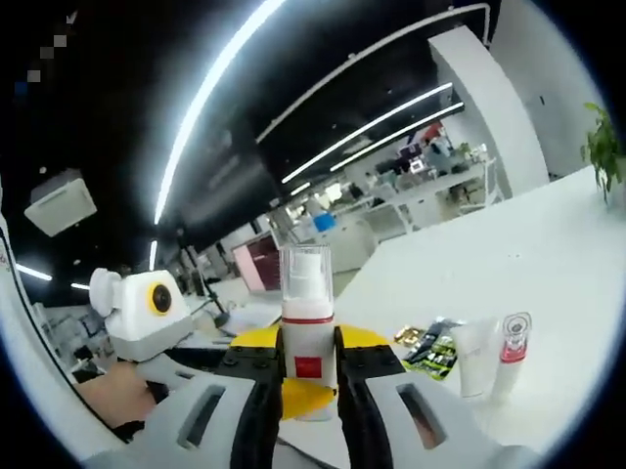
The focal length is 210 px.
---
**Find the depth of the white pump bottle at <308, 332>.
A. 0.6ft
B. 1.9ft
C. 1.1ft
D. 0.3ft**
D

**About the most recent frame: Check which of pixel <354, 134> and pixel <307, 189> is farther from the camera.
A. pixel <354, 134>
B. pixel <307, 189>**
B

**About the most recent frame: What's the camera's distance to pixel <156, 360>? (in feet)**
0.3ft

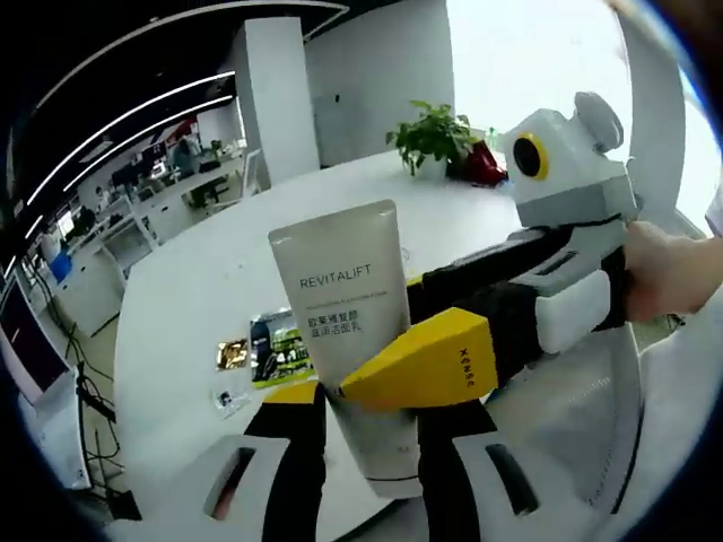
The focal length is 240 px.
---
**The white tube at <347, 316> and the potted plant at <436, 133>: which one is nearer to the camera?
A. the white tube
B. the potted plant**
A

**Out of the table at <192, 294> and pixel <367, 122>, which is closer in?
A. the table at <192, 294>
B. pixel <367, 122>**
A

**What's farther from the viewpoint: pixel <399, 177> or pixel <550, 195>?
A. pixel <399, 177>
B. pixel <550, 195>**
A

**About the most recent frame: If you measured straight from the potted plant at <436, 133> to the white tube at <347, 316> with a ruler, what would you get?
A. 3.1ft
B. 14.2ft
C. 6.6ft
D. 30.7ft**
A

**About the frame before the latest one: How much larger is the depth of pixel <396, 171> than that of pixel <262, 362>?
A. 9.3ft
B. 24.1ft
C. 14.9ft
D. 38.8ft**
C

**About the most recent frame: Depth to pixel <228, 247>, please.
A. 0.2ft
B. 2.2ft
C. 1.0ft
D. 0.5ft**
B

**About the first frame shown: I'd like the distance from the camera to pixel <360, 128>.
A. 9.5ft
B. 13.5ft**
B

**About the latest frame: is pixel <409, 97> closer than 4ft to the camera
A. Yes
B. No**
B

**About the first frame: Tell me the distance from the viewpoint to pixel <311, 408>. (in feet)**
0.3ft

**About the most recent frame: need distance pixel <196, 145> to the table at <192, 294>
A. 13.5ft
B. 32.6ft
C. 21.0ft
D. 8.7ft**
A

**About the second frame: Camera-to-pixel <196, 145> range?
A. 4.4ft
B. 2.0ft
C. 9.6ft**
C

